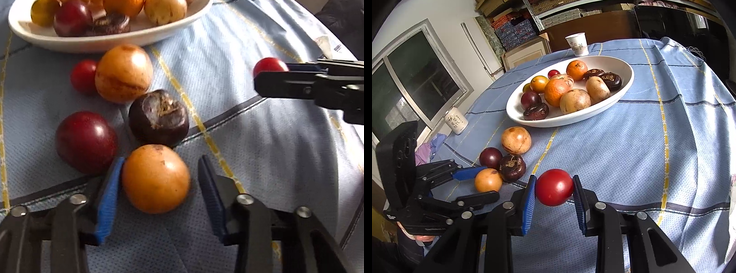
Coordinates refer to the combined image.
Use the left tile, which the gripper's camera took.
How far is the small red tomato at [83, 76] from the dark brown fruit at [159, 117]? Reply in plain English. The straight-line distance between the small red tomato at [83, 76] and the dark brown fruit at [159, 117] is 6.5 centimetres.
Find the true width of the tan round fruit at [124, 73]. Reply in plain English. A grasp on the tan round fruit at [124, 73] requires a jaw opening of about 3.9 centimetres.
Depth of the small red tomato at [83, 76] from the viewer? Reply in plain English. The distance from the camera to the small red tomato at [83, 76] is 14.3 centimetres.
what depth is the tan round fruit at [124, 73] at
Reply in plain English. From the look of it, the tan round fruit at [124, 73] is 12.6 centimetres from the camera.
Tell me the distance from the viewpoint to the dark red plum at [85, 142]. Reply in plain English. Relative to the camera, the dark red plum at [85, 142] sits at a depth of 10.5 centimetres.
